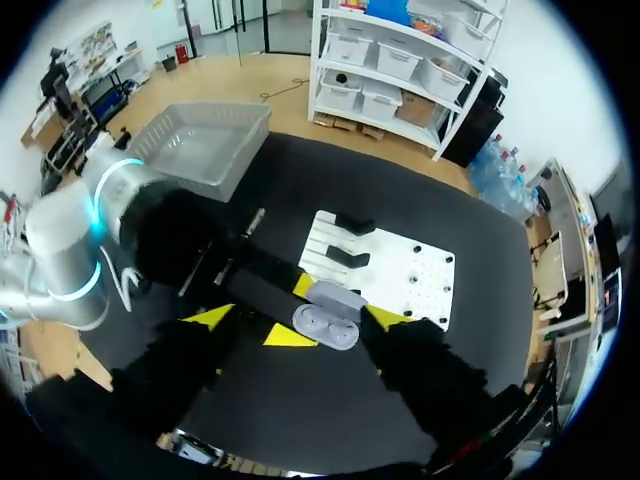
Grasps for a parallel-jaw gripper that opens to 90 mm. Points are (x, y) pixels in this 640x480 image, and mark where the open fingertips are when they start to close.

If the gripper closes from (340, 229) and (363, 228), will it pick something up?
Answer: No

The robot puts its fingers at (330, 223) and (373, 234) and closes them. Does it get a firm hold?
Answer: Yes

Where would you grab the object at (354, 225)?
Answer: [[330, 217], [375, 235]]

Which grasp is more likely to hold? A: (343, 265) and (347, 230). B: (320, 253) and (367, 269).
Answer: B

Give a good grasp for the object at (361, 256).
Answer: [[341, 272], [347, 249]]

